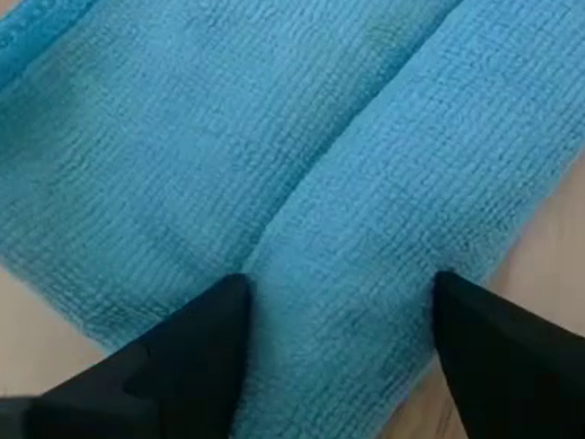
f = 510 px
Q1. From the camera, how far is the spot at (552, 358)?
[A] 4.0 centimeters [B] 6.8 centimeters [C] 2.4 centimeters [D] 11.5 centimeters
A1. B

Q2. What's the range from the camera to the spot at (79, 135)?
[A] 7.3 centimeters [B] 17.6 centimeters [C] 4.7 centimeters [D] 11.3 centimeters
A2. D

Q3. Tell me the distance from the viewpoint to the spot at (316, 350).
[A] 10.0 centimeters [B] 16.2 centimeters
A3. A

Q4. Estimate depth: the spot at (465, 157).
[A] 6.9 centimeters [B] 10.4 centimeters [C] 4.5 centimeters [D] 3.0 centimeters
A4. B

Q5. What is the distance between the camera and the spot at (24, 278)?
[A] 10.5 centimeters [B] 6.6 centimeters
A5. A

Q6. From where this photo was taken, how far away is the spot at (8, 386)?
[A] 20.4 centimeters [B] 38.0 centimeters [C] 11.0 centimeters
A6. C

